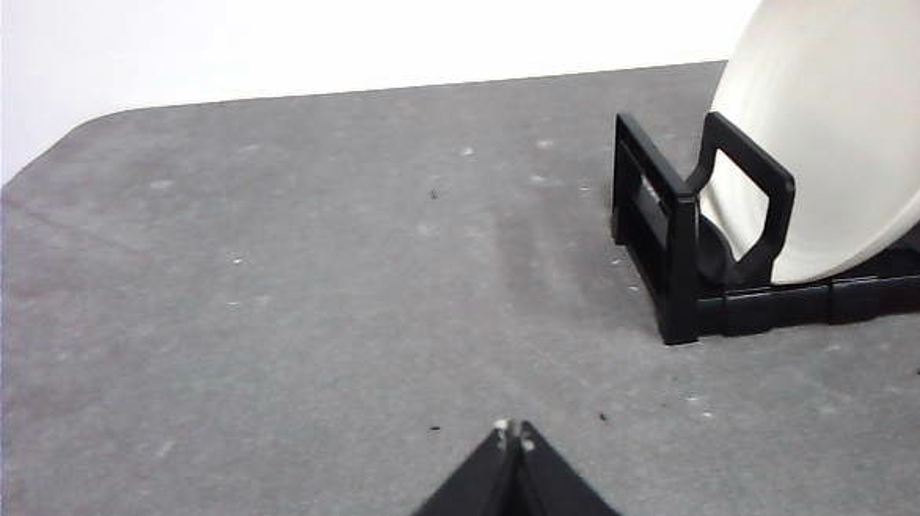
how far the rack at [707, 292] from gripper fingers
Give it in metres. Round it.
About 0.24 m
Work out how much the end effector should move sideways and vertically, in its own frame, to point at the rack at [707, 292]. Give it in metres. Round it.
0.09 m to the right / 0.05 m down
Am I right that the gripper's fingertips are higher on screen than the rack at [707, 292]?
No
